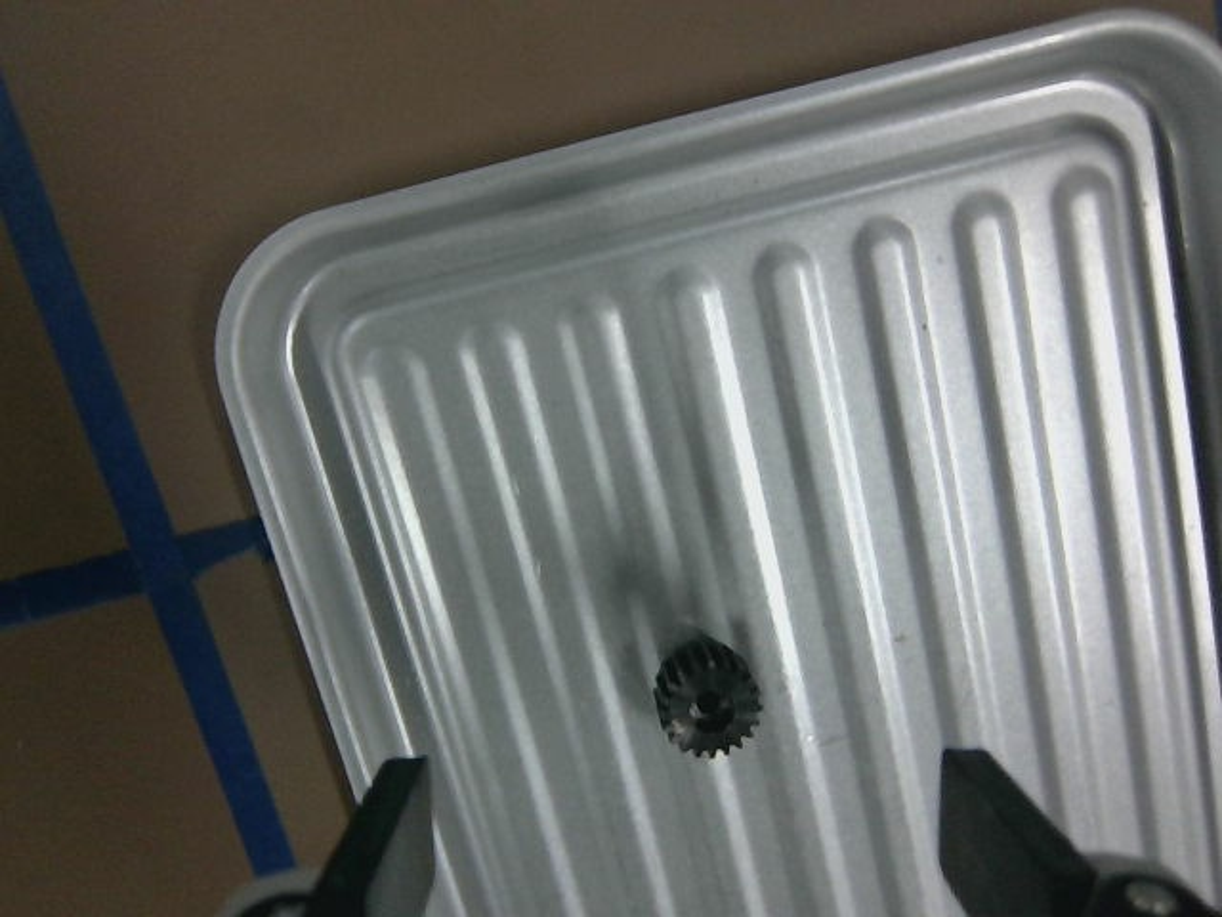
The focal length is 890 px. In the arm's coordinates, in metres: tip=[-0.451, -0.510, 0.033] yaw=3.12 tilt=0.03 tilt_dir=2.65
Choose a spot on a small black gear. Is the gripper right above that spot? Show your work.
Small black gear: pixel (707, 692)
Spot straight below the gripper: (670, 730)
Error right in the image ≈ 0.009 m
Error up in the image ≈ 0.006 m
Image right, in the arm's axes = (cos(yaw), sin(yaw)) = (cos(3.12), sin(3.12)) = (-1.000, 0.022)
Image up, in the arm's axes = (-sin(yaw), cos(yaw)) = (-0.022, -1.000)
Move = error right × image right + error up × image up = 0.009 × (-1.000, 0.022) + 0.006 × (-0.022, -1.000) = (-0.009, -0.006) m
Goal = tip + move = (-0.451, -0.510) + (-0.009, -0.006) = (-0.460, -0.516) m
Length of the move = √((-0.009)² + (-0.006)²) = 0.011 m
Lined up (within 0.02 m)? 0.011 < 0.02, so yes
